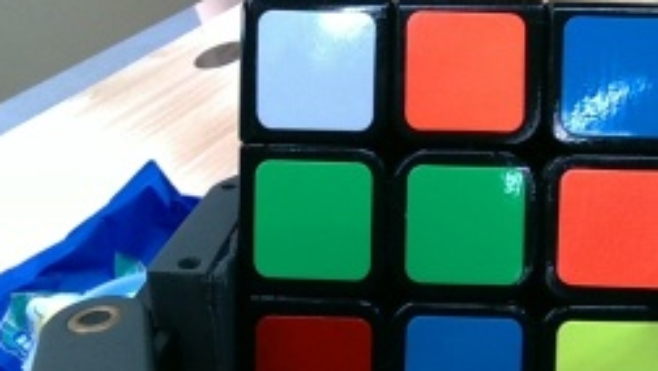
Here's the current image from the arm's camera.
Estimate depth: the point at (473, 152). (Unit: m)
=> Roughly 0.077 metres.
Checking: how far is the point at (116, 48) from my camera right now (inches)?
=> 64.5 inches from the camera.
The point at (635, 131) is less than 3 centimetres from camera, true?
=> nope
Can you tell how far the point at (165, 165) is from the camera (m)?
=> 0.360 metres.
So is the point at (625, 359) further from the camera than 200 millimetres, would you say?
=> nope
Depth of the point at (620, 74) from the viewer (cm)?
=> About 7.5 centimetres.
